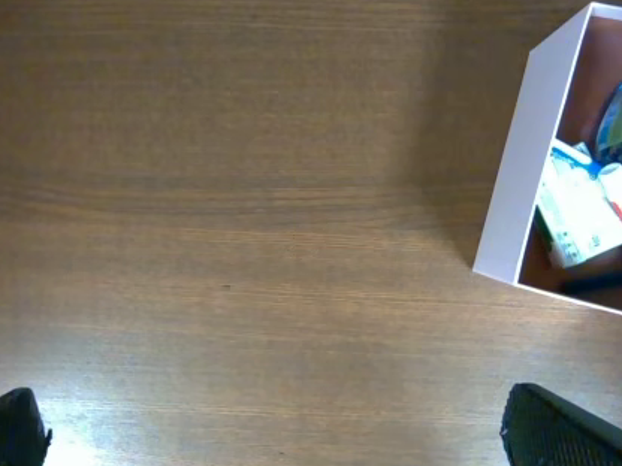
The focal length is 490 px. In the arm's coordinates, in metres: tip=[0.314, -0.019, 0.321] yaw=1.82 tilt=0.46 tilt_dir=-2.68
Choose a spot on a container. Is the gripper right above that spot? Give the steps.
Container: pixel (521, 160)
Spot straight below the gripper: (318, 276)
Error right in the picture ≈ 0.151 m
Error up in the picture ≈ 0.092 m
Picture right, in the arm's axes = (cos(yaw), sin(yaw)) = (cos(1.82), sin(1.82)) = (-0.247, 0.969)
Picture up, in the arm's axes = (-sin(yaw), cos(yaw)) = (-0.969, -0.247)
Move = error right × picture right + error up × picture up = 0.151 × (-0.247, 0.969) + 0.092 × (-0.969, -0.247) = (-0.126, 0.124) m
New position = tip + move = (0.314, -0.019) + (-0.126, 0.124) = (0.188, 0.105) m
Distance to move = √((-0.126)² + 0.124²) = 0.177 m
Lined up (within 0.02 m)? 0.177 ≥ 0.02, so no
